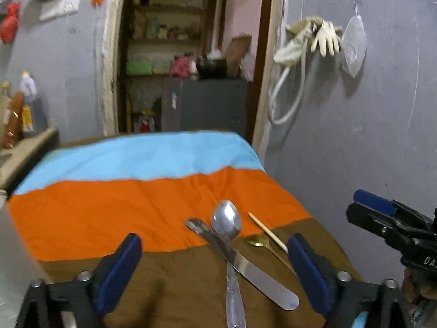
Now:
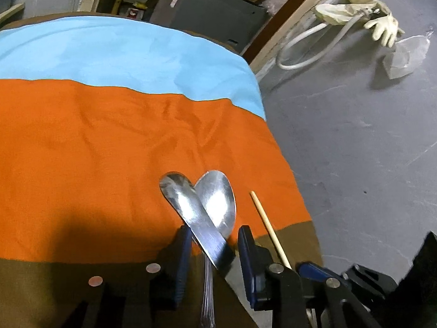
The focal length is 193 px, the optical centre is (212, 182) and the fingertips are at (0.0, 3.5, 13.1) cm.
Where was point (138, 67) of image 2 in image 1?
[168, 163]
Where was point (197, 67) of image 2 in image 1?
[204, 152]
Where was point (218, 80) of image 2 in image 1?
[220, 156]
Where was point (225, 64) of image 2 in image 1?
[223, 143]
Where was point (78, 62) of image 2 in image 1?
[132, 168]
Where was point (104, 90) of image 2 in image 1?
[153, 181]
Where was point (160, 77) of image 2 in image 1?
[184, 166]
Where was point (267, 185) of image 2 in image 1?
[267, 205]
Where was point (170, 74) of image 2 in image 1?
[188, 163]
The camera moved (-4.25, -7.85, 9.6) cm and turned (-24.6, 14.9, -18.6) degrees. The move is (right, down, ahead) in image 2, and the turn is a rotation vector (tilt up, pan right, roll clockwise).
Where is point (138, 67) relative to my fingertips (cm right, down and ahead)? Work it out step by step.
Match in image 1: (168, 163)
Lens distortion: too large to triangulate
Estimated depth ≈ 16.9 cm
Right of the camera ≈ -8.0 cm
Down from the camera ≈ -12.4 cm
From the fingertips = (right, down, depth) - fingertips = (-8.0, -12.4, 16.9) - (0.0, 3.5, 13.1) = (-8.0, -15.9, 3.8) cm
Is that point where the fingertips would close? no
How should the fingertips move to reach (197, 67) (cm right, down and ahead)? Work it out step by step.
Match in image 1: (204, 152)
Lens distortion: too large to triangulate
Estimated depth ≈ 21.6 cm
Right of the camera ≈ -2.0 cm
Down from the camera ≈ -14.9 cm
From the fingertips = (right, down, depth) - fingertips = (-2.0, -14.9, 21.6) - (0.0, 3.5, 13.1) = (-2.0, -18.4, 8.5) cm
Is that point where the fingertips would close? no
